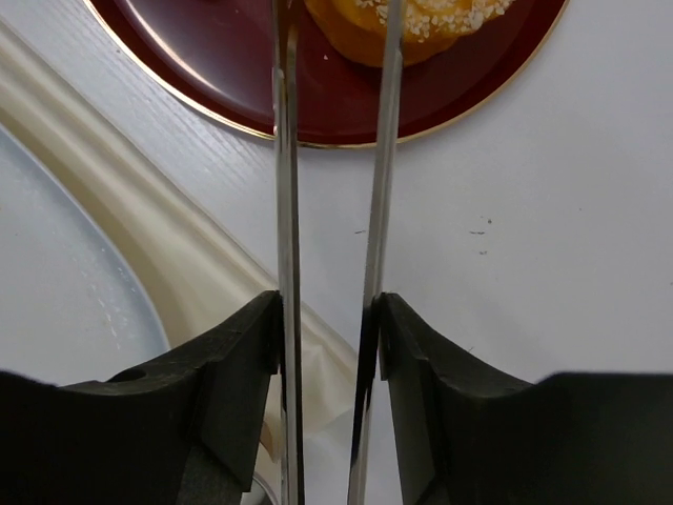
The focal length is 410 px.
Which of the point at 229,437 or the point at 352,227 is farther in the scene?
the point at 352,227

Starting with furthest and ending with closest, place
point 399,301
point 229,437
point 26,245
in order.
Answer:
point 26,245 → point 399,301 → point 229,437

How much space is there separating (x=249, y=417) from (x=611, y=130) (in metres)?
0.300

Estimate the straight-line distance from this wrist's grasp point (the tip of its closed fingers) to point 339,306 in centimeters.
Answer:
12.4

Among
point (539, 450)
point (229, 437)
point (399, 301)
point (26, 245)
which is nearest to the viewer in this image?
point (539, 450)

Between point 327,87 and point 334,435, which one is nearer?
point 327,87

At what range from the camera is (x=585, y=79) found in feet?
0.903

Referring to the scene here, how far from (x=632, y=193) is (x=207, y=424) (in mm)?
324

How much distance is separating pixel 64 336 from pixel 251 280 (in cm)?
11.3

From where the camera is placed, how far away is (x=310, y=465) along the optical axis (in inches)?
11.20

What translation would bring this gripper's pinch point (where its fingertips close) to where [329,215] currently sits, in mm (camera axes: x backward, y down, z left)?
(-114, -41, 4)

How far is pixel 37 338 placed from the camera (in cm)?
23.9

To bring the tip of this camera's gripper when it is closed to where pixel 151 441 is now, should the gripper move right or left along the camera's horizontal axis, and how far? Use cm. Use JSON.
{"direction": "left", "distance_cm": 2.2}

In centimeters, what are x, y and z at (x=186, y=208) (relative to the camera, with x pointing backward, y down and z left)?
(-24.6, -2.4, 9.5)

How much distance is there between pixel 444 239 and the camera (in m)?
0.276

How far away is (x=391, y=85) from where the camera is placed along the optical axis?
9.61 inches

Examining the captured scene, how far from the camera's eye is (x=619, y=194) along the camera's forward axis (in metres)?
0.291

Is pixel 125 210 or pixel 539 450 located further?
pixel 125 210

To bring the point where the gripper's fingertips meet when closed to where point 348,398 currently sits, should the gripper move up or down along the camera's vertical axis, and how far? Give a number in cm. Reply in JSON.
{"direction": "down", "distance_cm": 7.5}

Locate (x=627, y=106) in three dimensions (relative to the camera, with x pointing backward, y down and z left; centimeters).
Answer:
(-28.3, -9.9, -19.5)

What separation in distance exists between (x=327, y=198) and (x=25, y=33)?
18.9 centimetres

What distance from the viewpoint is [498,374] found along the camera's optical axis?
7.9cm

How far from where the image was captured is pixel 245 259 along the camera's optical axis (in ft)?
0.840

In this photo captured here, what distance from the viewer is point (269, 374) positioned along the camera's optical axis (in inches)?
5.39

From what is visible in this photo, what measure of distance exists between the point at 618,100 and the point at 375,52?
0.598 feet

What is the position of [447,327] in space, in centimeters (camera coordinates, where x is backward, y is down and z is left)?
(-28.5, 5.4, -7.0)

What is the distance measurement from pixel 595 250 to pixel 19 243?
1.211 feet
